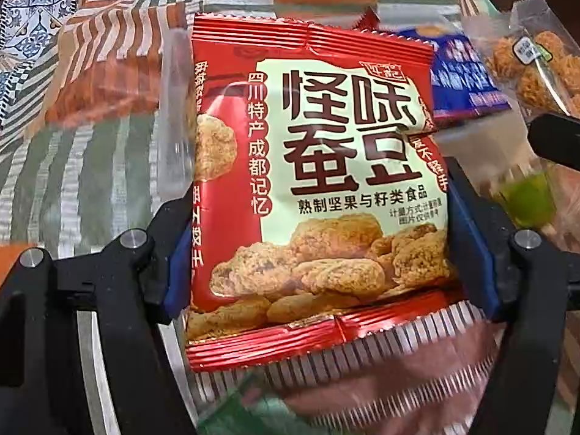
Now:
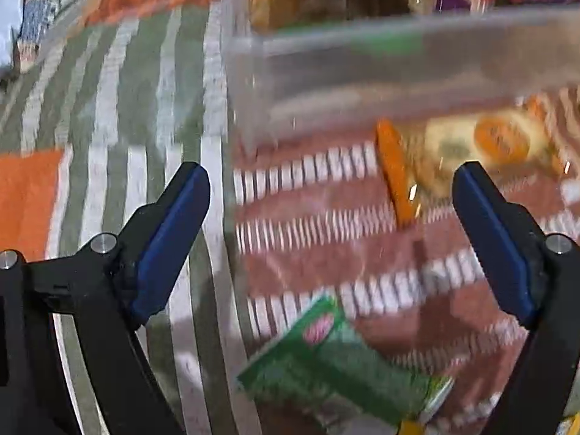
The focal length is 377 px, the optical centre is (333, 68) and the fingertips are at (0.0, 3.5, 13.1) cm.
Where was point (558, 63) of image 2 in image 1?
[474, 162]
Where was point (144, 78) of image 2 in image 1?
[99, 184]
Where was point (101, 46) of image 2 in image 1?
[62, 151]
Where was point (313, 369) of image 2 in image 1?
[248, 427]
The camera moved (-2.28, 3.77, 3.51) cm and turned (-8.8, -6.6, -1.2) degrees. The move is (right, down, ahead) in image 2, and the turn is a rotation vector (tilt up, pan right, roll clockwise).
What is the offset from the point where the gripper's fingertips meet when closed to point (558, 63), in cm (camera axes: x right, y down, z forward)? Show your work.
Match in image 1: (474, 162)
Lens distortion: too large to triangulate
Estimated depth ≈ 20.8 cm
Right of the camera ≈ 14.2 cm
Down from the camera ≈ -0.3 cm
Offset = (right, down, depth) - fingertips = (14.2, -0.3, 20.8) - (0.0, 3.5, 13.1) = (14.2, -3.8, 7.7) cm
Between the fingers? no
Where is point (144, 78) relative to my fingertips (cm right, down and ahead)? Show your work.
Match in image 1: (99, 184)
Lens distortion: too large to triangulate
Estimated depth ≈ 21.4 cm
Right of the camera ≈ -11.8 cm
Down from the camera ≈ 0.6 cm
Offset = (right, down, depth) - fingertips = (-11.8, 0.6, 21.4) - (0.0, 3.5, 13.1) = (-11.8, -2.9, 8.3) cm
Between the fingers? no
